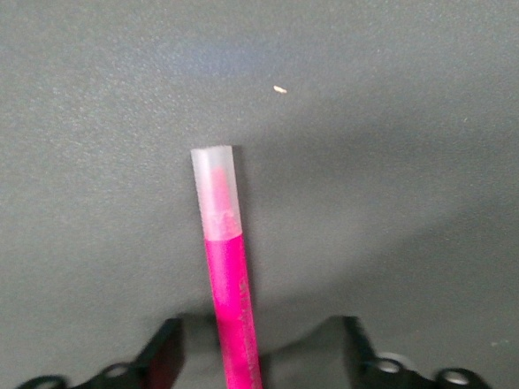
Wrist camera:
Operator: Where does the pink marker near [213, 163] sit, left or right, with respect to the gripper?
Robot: Left.
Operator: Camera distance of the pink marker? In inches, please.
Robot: 5.3 inches.
